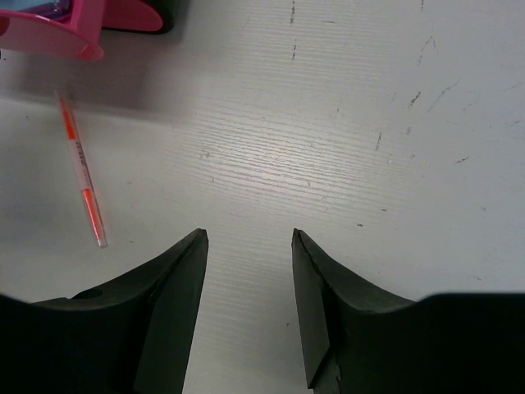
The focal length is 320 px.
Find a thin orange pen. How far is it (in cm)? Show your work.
Location: (75, 147)
Edge pixels: (62, 96), (102, 247)
Apparent size = √((102 - 62)² + (247 - 96)²) = 156 px
True size ≈ 15.0 cm
Depth = focal length × true size / apparent size = 320 × 15.0 / 156 = 30.8 cm
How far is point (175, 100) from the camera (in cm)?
28.7
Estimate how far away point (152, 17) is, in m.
0.26
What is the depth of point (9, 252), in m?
0.30
